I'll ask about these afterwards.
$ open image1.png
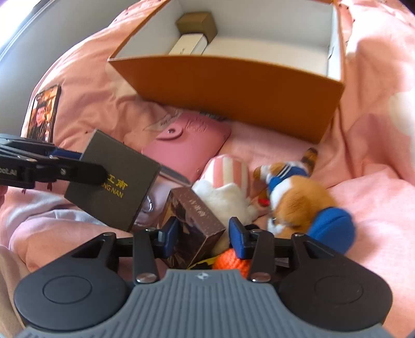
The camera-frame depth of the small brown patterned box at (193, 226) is 5 inches.
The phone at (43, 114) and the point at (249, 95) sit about 13 inches from each other.
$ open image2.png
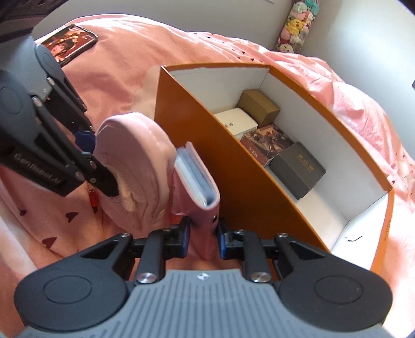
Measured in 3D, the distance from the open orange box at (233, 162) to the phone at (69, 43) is 11 inches.
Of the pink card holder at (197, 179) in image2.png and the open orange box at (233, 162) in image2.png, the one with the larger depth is the open orange box.
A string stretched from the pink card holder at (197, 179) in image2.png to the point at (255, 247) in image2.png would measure 2 inches.
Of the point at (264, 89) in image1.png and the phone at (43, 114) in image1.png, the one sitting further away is the phone at (43, 114) in image1.png.
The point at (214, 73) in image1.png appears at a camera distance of 7 inches.
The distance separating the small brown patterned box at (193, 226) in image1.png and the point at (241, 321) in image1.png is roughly 4 inches.
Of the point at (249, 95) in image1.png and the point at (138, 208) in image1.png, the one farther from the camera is the point at (249, 95) in image1.png.
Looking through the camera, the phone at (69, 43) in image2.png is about 7 inches away.
